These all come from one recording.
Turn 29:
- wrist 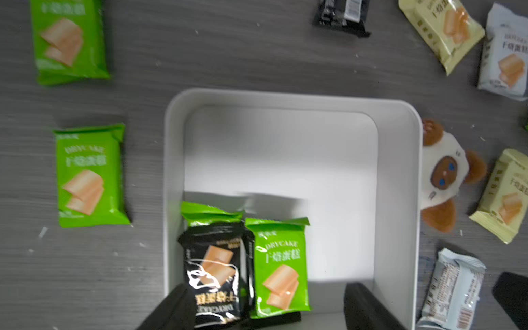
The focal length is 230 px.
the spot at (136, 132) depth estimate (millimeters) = 198
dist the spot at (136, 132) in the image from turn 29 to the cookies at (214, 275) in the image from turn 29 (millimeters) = 131
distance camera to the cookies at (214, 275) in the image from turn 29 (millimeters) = 171
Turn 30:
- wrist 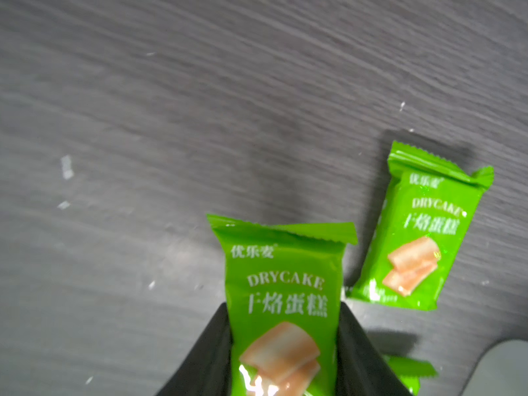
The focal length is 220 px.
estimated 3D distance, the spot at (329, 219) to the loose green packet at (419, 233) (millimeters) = 42
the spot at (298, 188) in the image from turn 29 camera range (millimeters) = 214
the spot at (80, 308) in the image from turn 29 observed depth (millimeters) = 191
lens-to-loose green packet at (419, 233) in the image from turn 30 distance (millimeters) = 102
